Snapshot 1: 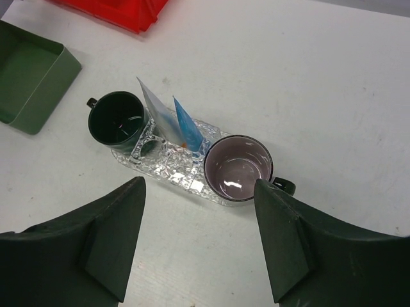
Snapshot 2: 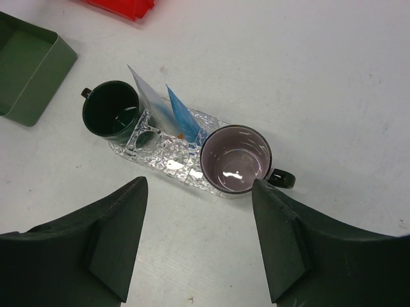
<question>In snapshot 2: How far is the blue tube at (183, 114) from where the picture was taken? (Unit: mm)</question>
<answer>Roughly 290 mm.</answer>
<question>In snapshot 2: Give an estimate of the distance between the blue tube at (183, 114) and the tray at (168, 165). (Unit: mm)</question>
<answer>Best guess: 85 mm.</answer>
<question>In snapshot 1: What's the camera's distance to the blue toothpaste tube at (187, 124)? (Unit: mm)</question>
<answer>I'd estimate 293 mm.</answer>
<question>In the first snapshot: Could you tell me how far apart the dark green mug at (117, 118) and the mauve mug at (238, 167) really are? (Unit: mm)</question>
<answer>Estimated: 225 mm.</answer>
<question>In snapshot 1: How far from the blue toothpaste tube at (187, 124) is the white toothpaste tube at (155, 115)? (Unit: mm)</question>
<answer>I get 41 mm.</answer>
